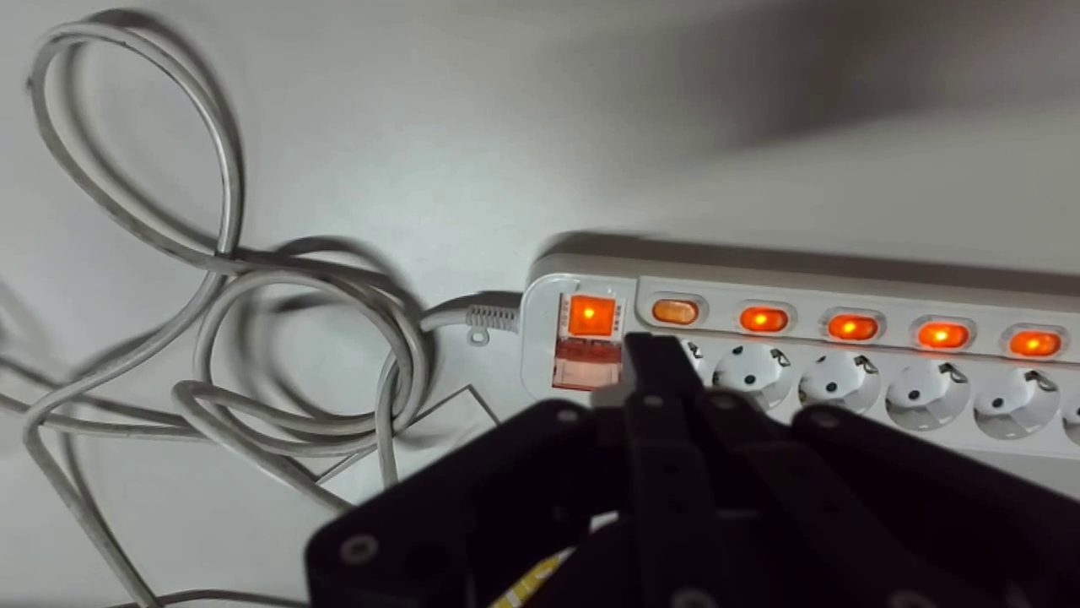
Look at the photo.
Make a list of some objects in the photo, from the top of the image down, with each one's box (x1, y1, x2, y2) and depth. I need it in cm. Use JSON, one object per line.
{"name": "white power cable", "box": [0, 22, 517, 608], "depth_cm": 37.4}
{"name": "white power strip", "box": [521, 254, 1080, 459], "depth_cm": 29.5}

